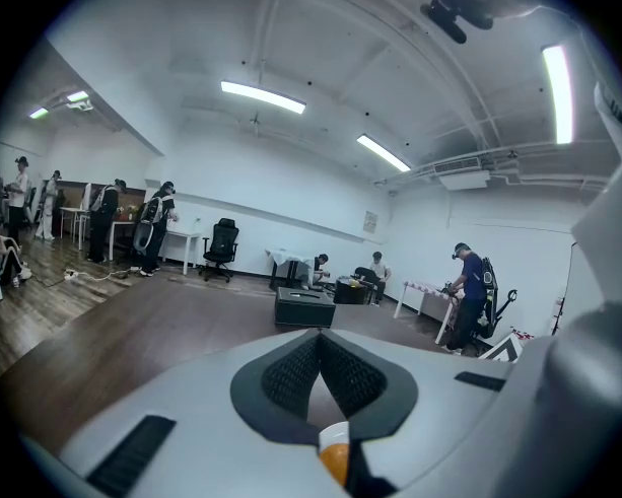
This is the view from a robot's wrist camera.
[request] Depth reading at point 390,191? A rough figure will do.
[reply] Maybe 15 ft.
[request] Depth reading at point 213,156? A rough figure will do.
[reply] Maybe 9 ft.
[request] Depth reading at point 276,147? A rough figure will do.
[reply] Maybe 11 ft.
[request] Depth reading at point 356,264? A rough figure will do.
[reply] Maybe 15 ft.
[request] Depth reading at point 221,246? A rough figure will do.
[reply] Maybe 10 ft.
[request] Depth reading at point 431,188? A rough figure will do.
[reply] Maybe 11 ft.
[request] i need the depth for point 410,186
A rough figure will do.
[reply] About 13 ft from the camera.
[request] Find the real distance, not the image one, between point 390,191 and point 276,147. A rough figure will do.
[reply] I get 12 ft.
